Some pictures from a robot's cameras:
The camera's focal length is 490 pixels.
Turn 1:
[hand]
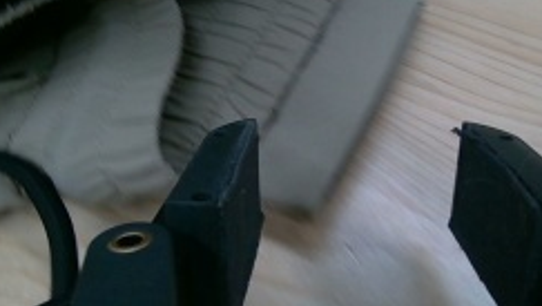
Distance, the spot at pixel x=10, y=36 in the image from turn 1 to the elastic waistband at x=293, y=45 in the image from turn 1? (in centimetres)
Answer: That's roughly 8.5 cm.
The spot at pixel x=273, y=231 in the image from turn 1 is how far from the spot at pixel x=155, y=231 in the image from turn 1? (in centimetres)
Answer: Roughly 6.5 cm in a straight line.
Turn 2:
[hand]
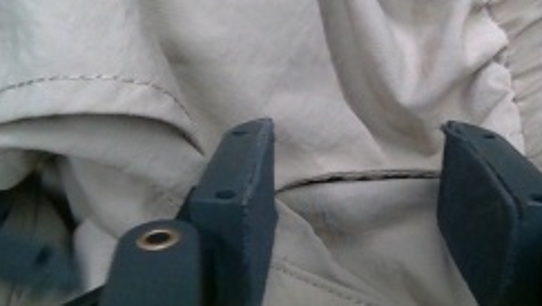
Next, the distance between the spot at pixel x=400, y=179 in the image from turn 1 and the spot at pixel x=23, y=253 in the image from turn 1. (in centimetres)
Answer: Roughly 10.6 cm in a straight line.
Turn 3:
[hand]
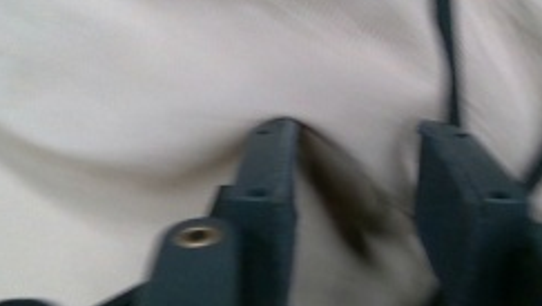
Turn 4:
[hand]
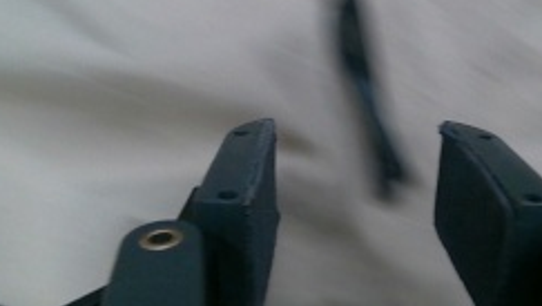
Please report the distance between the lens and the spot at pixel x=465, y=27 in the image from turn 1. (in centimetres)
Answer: The spot at pixel x=465, y=27 in the image from turn 1 sits about 15.9 cm away.
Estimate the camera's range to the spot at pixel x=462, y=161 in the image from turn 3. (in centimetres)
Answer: Maybe 8.4 cm.
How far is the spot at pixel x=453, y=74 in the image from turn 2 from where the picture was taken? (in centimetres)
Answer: Its depth is about 13.7 cm.
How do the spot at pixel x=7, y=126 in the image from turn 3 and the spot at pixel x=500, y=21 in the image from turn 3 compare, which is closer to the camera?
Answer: The closer one is the spot at pixel x=7, y=126 in the image from turn 3.
